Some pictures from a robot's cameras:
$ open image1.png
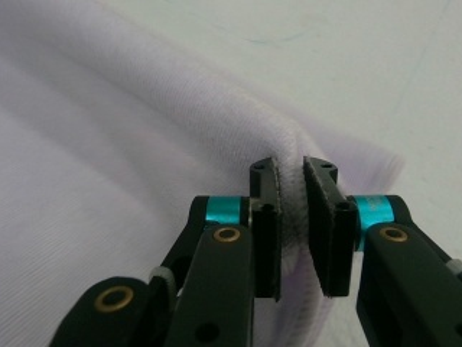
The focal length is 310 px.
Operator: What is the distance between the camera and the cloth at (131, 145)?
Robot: 0.134 m
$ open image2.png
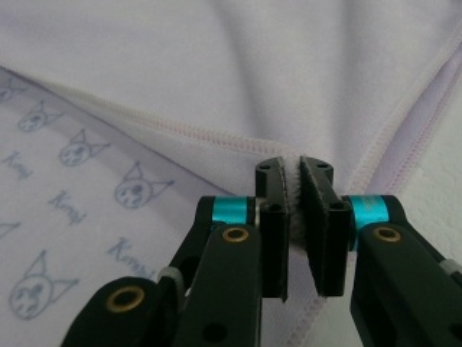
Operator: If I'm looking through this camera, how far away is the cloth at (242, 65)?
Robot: 0.191 m
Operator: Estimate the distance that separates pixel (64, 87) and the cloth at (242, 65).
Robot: 0.118 m
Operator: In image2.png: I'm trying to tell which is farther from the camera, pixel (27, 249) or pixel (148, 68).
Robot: pixel (148, 68)
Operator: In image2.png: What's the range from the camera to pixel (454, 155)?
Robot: 0.139 m
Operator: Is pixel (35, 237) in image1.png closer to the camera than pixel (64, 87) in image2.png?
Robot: yes
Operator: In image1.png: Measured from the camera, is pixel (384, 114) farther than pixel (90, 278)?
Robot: yes
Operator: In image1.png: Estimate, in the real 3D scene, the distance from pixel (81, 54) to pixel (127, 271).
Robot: 0.108 m
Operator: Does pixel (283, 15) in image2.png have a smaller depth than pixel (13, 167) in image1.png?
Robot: no
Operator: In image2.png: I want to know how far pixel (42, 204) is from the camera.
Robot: 0.175 m
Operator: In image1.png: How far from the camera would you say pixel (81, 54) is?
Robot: 0.158 m
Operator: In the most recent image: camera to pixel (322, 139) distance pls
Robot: 0.145 m
